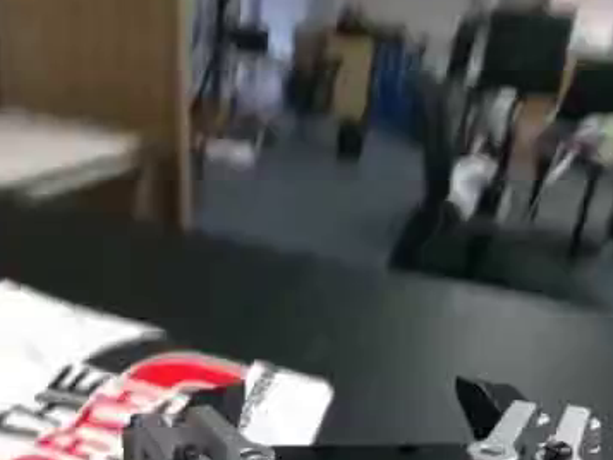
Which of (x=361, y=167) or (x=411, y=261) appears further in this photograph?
(x=361, y=167)

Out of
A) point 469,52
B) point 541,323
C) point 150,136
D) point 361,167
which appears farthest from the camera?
point 361,167

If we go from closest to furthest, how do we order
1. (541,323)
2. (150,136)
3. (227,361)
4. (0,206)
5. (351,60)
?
1. (227,361)
2. (541,323)
3. (0,206)
4. (150,136)
5. (351,60)

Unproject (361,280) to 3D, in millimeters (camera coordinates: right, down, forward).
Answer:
(62, 57, 621)

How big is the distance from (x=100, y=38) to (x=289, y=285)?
4.170 feet

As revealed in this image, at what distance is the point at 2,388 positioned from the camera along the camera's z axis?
0.359 meters

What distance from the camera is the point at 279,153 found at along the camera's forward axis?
5097 millimetres

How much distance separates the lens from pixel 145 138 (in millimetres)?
1316

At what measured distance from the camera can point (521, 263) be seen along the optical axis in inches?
66.43

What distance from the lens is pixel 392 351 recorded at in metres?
0.485

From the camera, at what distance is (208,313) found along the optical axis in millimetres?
521

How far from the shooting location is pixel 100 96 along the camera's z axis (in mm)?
1629

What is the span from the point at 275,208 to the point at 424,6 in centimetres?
419.5

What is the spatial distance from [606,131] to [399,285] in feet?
6.183

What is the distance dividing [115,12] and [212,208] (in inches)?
77.58

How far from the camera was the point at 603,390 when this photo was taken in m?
0.455

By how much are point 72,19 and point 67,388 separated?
146.3 centimetres

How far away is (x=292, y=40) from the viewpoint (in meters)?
6.964

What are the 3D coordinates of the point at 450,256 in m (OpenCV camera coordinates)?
(0.432, 0.080, 1.656)

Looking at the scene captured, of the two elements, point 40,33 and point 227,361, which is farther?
point 40,33

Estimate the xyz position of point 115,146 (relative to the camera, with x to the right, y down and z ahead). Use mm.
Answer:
(-399, -174, 1201)

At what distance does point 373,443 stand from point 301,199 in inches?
138.91

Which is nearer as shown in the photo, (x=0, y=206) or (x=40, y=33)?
(x=0, y=206)
